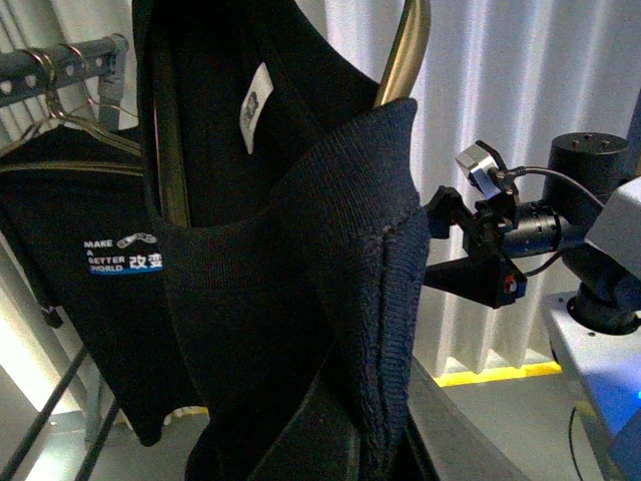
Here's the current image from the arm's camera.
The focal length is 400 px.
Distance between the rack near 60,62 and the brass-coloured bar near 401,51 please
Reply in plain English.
It comes to 59.6 centimeters.
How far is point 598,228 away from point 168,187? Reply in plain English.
Best guess: 28.0 centimeters.
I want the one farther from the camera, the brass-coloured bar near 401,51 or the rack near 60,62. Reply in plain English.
The rack sits farther back.
